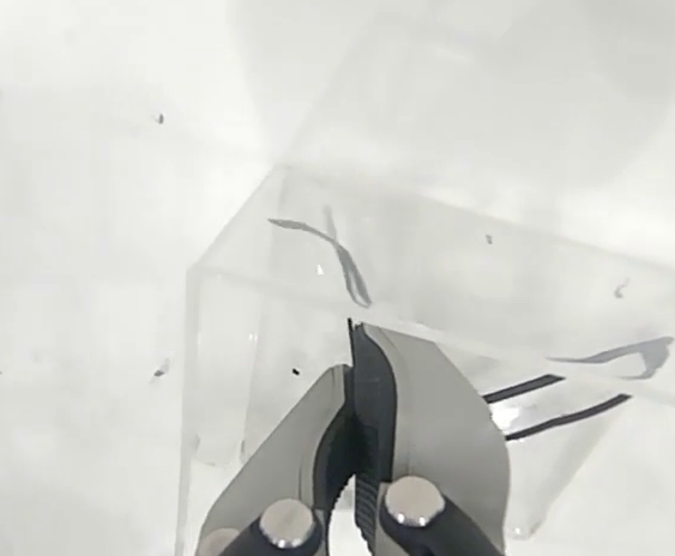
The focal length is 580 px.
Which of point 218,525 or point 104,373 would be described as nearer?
point 218,525

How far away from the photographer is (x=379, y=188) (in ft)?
0.367

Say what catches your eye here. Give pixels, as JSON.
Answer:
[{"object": "thin black zip tie", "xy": [349, 271]}]

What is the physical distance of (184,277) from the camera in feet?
0.421

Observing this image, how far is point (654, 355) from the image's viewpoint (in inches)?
4.62

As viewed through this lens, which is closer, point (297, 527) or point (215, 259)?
point (297, 527)

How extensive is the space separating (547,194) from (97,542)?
0.180 metres

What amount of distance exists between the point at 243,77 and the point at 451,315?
61 millimetres

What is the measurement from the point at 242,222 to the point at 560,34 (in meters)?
0.065

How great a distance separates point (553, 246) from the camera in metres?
0.112

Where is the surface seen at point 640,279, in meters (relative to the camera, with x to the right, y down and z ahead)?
(0.059, 0.000, 0.111)

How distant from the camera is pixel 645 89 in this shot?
0.097 metres

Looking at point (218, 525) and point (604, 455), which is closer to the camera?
point (218, 525)

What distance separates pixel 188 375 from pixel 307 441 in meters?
0.054

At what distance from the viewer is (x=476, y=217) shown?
0.365 feet

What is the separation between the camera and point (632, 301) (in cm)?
11.4

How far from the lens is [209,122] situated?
11.1 cm

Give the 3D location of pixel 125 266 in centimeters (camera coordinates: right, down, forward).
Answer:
(-4.6, -0.3, 12.9)
